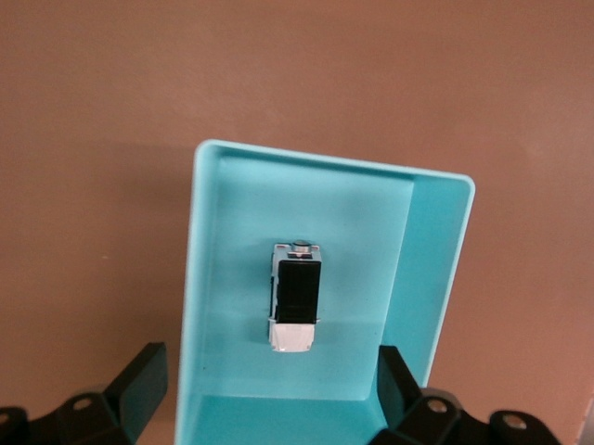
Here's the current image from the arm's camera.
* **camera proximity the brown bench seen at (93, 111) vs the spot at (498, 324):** The brown bench seen at (93, 111).
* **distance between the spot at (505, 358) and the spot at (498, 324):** 5.5 centimeters.
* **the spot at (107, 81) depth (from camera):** 35.0 centimeters.
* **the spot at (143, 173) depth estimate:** 37.4 centimeters.
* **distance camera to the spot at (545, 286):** 47.0 centimeters.
